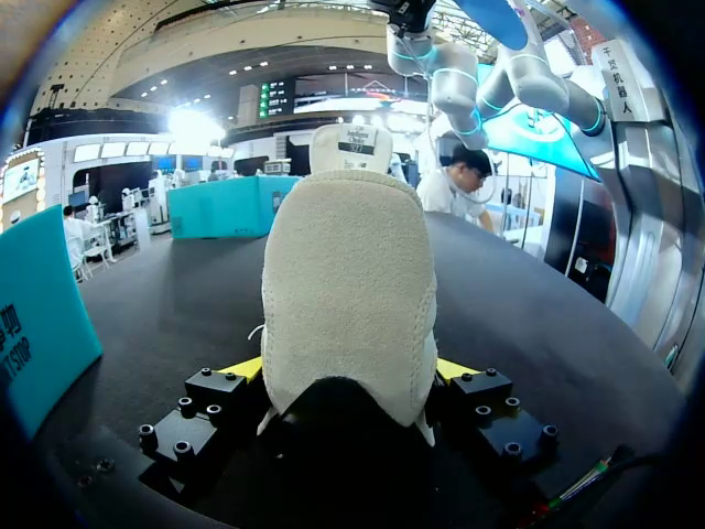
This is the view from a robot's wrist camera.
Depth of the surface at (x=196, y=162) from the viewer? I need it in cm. Roughly 501.4 centimetres from the viewpoint.
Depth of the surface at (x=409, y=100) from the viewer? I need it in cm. Roughly 508.1 centimetres from the viewpoint.
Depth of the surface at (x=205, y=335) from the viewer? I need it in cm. Roughly 17.1 centimetres from the viewpoint.
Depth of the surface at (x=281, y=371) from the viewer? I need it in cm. Roughly 6.9 centimetres from the viewpoint.
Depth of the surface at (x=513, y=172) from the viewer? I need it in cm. Roughly 281.4 centimetres from the viewpoint.
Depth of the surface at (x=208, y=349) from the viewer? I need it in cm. Roughly 15.5 centimetres from the viewpoint.
